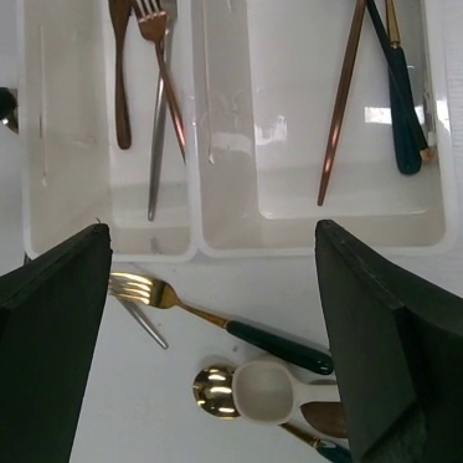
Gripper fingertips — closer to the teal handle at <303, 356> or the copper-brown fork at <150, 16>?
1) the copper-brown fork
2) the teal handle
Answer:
2) the teal handle
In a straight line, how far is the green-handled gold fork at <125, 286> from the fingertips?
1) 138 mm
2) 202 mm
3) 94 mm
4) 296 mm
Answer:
4) 296 mm
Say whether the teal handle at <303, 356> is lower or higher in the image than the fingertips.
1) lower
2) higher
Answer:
1) lower
